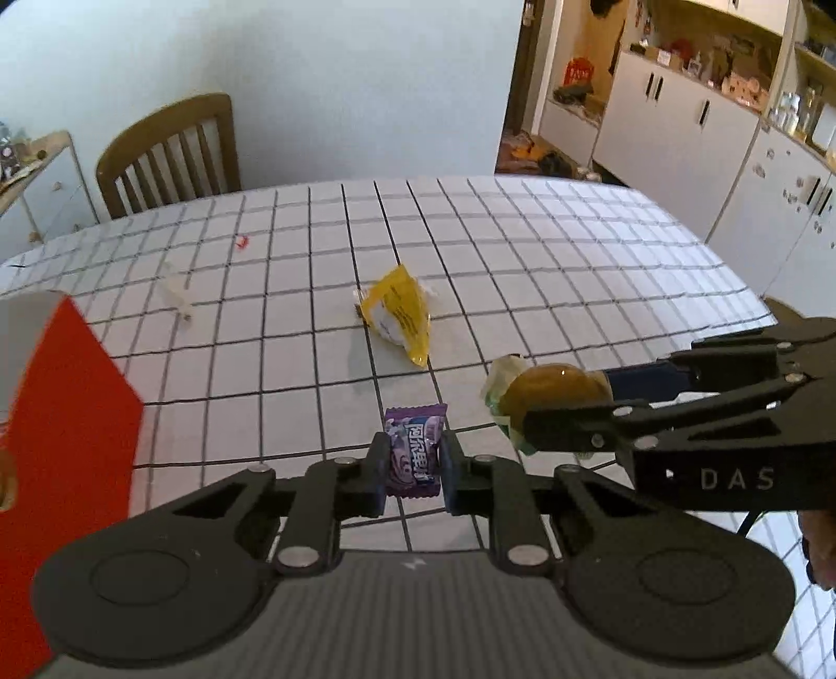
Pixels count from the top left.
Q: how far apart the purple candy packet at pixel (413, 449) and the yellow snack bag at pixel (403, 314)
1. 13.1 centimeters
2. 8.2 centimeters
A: 1
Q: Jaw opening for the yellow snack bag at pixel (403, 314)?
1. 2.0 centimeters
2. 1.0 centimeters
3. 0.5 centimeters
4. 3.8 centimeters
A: 4
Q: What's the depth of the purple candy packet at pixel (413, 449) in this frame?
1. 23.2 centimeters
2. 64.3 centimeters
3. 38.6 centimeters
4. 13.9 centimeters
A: 4
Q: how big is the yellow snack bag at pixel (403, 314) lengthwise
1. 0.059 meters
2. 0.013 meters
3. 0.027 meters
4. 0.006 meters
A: 1
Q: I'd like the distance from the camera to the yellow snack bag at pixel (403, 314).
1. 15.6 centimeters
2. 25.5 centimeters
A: 2
